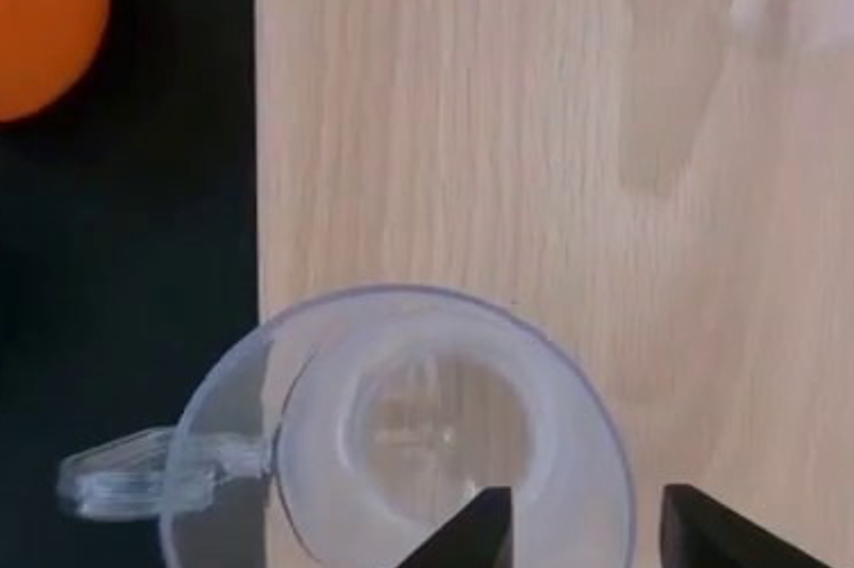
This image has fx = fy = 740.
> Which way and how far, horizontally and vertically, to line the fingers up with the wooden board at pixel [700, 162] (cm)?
right: 3.7 cm / up: 4.4 cm
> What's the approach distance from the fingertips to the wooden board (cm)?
10.3 cm
